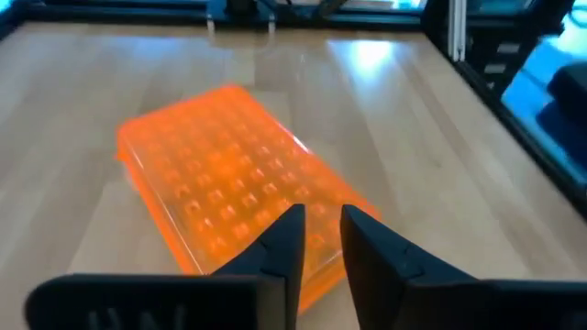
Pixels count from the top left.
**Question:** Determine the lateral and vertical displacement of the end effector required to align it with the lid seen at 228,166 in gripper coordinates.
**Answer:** Left by 6.2 cm / down by 2.1 cm.

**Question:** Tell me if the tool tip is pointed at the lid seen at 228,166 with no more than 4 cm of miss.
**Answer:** no

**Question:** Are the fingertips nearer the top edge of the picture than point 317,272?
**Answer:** Yes.

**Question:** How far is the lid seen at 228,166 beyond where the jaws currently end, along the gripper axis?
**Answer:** 11.8 cm.

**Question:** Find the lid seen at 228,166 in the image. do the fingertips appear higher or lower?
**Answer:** Lower.

